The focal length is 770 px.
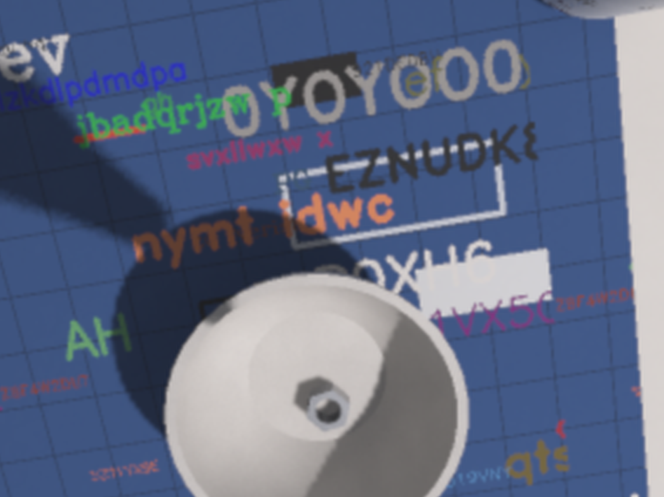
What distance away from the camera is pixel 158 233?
0.794 ft

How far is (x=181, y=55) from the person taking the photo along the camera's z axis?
0.754 ft

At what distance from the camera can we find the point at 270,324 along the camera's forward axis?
24.4 centimetres

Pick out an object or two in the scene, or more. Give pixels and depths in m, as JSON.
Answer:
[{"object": "nut", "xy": [322, 418], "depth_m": 0.249}, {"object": "bowl", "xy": [268, 427], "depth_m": 0.253}]

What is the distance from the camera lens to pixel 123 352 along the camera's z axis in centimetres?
25.1
